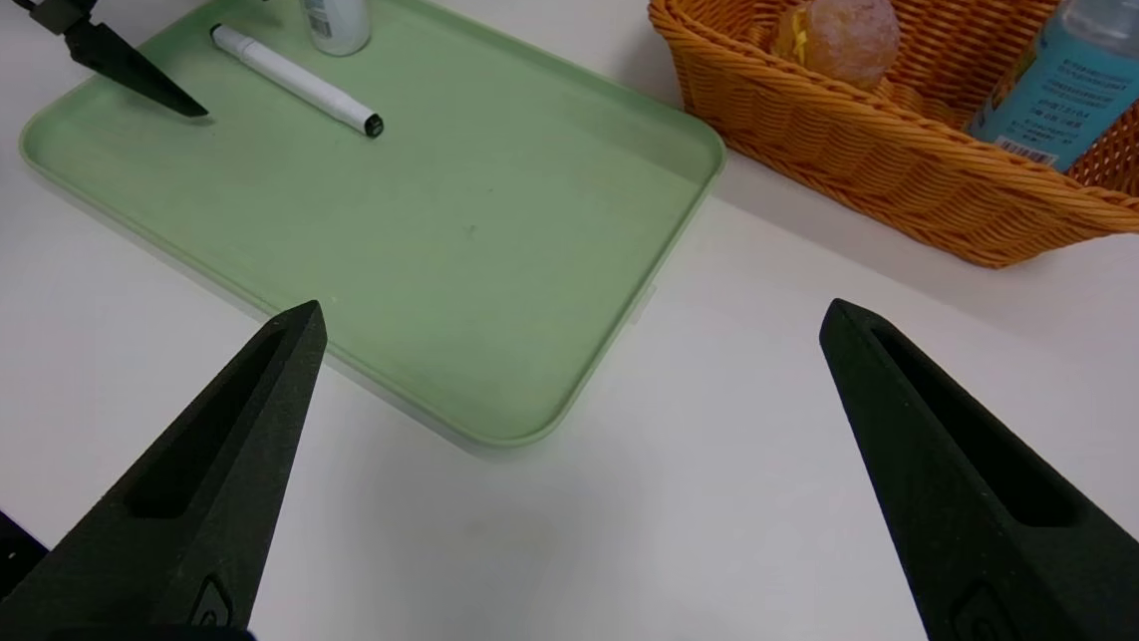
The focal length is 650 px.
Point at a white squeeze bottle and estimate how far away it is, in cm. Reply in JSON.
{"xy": [339, 37], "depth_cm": 43.9}
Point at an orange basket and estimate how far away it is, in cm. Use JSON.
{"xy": [875, 147], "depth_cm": 35.0}
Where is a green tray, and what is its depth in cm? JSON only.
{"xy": [472, 233], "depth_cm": 38.1}
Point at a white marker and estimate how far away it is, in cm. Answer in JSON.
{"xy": [304, 84], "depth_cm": 41.9}
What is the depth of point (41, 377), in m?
0.326
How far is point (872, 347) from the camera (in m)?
0.101
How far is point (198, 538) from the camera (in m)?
0.070
